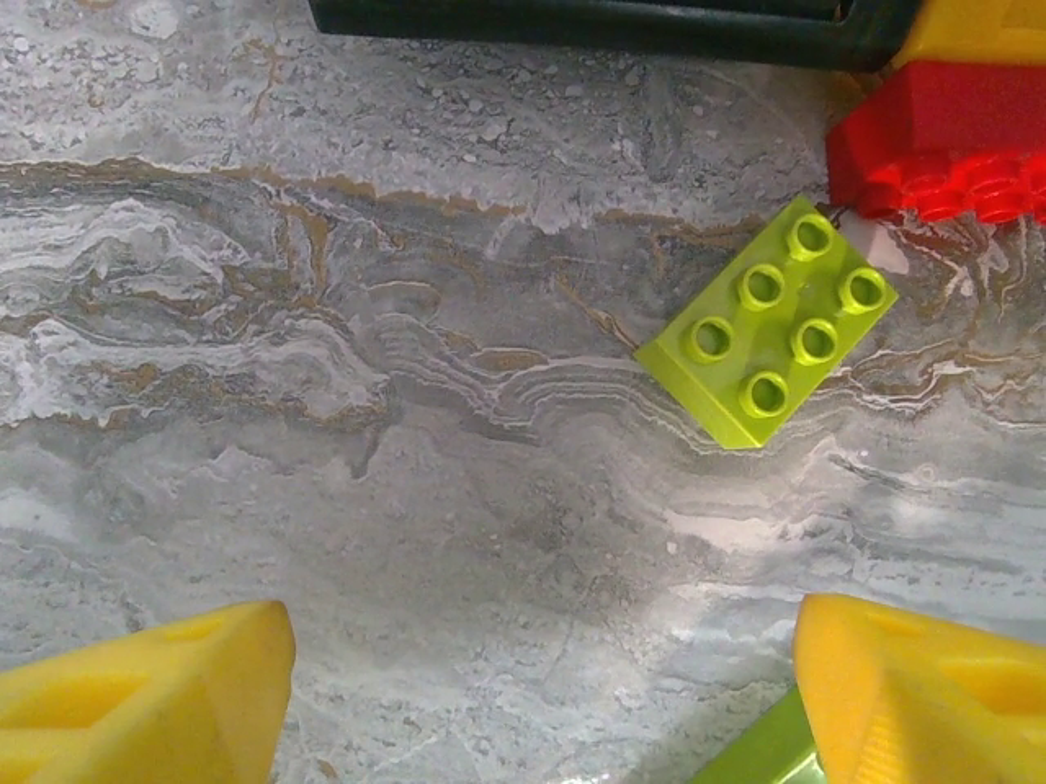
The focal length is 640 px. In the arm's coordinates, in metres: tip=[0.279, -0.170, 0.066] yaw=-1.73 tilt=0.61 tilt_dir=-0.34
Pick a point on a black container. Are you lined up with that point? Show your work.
Black container: at (811, 33)
Where the gripper would land, going straight down: (511, 583)
Offset right in the picture ≈ 0.057 m
Offset up in the picture ≈ 0.111 m
Picture right, in the arm's axes = (cos(yaw), sin(yaw)) = (cos(-1.73), sin(-1.73)) = (-0.159, -0.987)
Picture up, in the arm's axes = (-sin(yaw), cos(yaw)) = (0.987, -0.159)
Move = offset right × picture right + offset up × picture up = 0.057 × (-0.159, -0.987) + 0.111 × (0.987, -0.159) = (0.100, -0.074) m
Goal = tip + move = (0.279, -0.170) + (0.100, -0.074) = (0.379, -0.244) m
Length of the move = √(0.100² + (-0.074)²) = 0.124 m
Lined up (within 0.02 m)? 0.124 ≥ 0.02, so no
